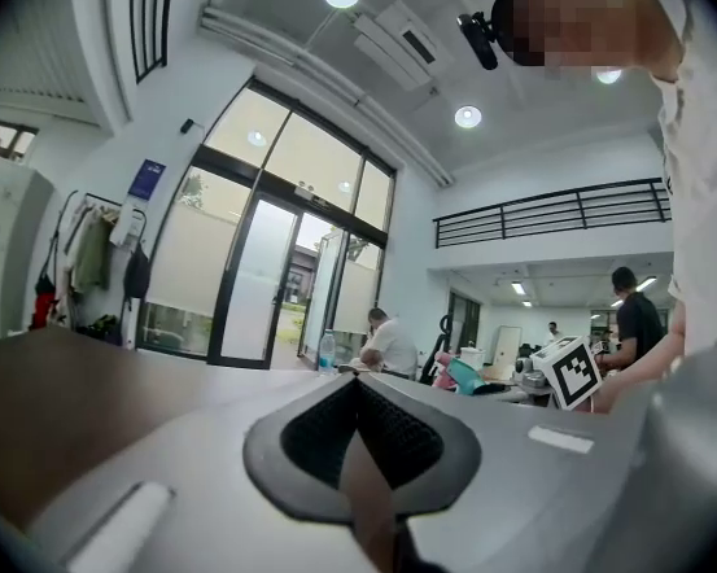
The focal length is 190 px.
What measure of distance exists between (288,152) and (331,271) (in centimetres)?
203.5

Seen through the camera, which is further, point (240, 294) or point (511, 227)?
point (511, 227)

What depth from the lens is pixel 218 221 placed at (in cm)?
207.1

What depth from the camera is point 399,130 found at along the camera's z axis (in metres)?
3.218

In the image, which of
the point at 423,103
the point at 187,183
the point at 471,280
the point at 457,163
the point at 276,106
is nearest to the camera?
the point at 187,183

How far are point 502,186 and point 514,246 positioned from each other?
145.8 cm

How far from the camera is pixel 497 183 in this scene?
133.84 inches

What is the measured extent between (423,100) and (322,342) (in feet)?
15.998

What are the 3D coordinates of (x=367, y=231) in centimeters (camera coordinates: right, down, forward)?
(16.7, -100.8, 349.1)

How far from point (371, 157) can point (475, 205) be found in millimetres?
2492

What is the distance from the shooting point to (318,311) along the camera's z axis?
3.213 meters

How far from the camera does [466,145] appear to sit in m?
3.639

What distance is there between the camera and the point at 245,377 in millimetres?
596

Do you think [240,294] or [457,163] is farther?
[457,163]

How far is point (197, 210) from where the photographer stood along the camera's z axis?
1898mm

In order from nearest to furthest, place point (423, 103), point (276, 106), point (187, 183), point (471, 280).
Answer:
point (187, 183), point (276, 106), point (423, 103), point (471, 280)

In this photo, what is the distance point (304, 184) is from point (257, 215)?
0.863 metres

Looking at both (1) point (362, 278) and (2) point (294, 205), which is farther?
(1) point (362, 278)

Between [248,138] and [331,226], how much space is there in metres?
1.926

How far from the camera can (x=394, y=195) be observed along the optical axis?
155.96 inches

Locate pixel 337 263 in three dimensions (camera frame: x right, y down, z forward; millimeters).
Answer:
(-336, -368, 3140)

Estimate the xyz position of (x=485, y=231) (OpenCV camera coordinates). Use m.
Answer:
(2.586, -1.102, 3.501)

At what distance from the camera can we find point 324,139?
2.986m
